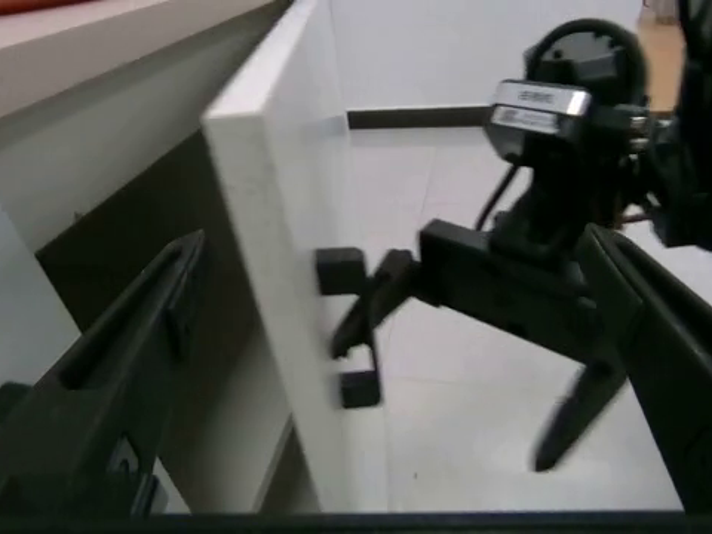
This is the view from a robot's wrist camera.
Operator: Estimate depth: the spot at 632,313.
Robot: around 9.9 cm
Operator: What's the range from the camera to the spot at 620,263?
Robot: around 10.8 cm
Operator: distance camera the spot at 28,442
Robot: around 7.1 cm
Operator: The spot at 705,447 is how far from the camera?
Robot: around 8.1 cm
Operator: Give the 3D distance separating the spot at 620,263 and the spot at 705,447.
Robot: around 4.2 cm
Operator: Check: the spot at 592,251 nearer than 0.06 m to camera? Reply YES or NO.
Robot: NO
